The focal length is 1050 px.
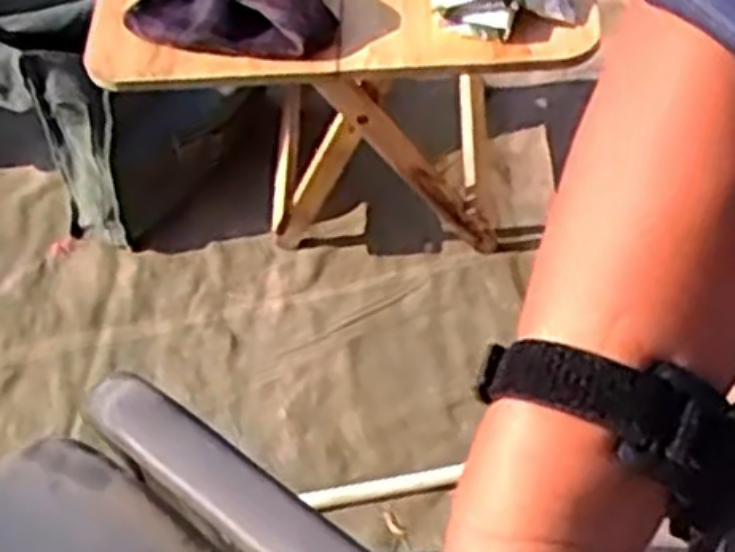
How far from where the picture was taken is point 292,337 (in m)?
1.390

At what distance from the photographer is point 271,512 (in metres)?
0.609

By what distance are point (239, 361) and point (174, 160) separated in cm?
27.7

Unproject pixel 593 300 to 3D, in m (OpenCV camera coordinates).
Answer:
(0.072, 0.008, 0.332)

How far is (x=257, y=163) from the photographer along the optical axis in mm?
1480

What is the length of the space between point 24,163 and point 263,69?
732 mm

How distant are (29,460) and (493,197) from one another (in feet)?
2.406

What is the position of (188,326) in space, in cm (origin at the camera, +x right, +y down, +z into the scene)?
(-23.8, 6.7, 141.9)

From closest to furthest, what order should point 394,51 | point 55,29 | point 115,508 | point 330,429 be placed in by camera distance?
1. point 115,508
2. point 394,51
3. point 330,429
4. point 55,29

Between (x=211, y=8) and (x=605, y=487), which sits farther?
(x=211, y=8)

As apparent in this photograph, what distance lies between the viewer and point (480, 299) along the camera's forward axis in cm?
137.6

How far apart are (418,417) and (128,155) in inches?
19.79

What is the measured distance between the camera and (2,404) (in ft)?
4.475

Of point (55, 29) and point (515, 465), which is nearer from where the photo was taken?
point (515, 465)

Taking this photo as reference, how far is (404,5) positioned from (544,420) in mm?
714

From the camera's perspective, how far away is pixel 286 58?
975mm

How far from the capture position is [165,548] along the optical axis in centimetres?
81.0

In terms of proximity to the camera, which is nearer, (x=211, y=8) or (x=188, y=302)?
(x=211, y=8)

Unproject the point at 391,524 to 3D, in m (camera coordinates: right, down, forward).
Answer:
(0.028, 0.288, 1.228)

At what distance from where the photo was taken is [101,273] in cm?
147.9

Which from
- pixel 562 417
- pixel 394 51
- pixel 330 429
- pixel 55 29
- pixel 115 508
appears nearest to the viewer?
pixel 562 417

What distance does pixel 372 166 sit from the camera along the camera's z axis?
1401mm

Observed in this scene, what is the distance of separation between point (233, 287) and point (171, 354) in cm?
12.1
